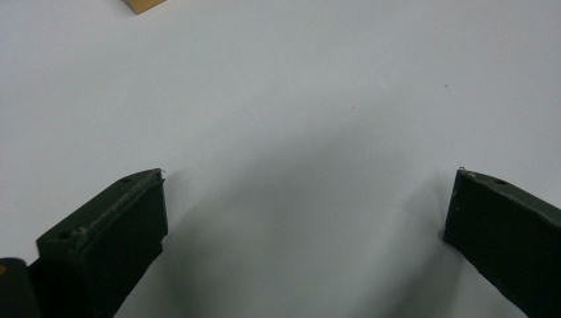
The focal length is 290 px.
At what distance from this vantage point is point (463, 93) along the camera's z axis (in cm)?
12.9

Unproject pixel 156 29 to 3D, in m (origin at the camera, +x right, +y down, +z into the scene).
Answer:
(-0.066, -0.069, 0.153)

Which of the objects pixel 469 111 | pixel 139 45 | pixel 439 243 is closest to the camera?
pixel 439 243

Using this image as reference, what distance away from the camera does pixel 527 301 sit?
66 millimetres

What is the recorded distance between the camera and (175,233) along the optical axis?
0.107m

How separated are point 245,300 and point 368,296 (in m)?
0.041

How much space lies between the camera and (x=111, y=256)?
2.48 inches

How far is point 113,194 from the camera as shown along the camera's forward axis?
0.071 m

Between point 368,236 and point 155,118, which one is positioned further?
point 155,118

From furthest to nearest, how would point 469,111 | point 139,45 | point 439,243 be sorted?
point 139,45 > point 469,111 > point 439,243

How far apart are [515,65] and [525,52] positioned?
0.011 metres

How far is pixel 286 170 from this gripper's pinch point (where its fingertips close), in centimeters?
0.8

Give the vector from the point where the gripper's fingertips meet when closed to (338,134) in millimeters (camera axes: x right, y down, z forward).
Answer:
(15, -18, 9)

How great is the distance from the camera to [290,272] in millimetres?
100

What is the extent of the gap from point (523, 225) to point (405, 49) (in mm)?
102

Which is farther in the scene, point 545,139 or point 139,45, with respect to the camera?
point 139,45

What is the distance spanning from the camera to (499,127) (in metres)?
0.121

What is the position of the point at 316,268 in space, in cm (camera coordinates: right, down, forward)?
(1.3, 3.8, 10.1)

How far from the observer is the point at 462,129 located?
121 mm

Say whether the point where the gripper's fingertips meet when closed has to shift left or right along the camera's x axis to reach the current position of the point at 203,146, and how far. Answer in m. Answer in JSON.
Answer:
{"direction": "left", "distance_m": 0.042}

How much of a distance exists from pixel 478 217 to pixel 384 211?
0.111 ft

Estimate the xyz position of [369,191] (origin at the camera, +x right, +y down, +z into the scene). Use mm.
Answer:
(35, 12, 111)

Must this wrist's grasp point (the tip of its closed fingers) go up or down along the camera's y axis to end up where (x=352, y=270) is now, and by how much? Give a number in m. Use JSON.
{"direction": "down", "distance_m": 0.031}

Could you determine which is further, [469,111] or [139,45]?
[139,45]

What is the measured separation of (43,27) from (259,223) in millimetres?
164

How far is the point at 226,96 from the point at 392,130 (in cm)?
7.5

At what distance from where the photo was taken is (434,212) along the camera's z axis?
0.351 feet
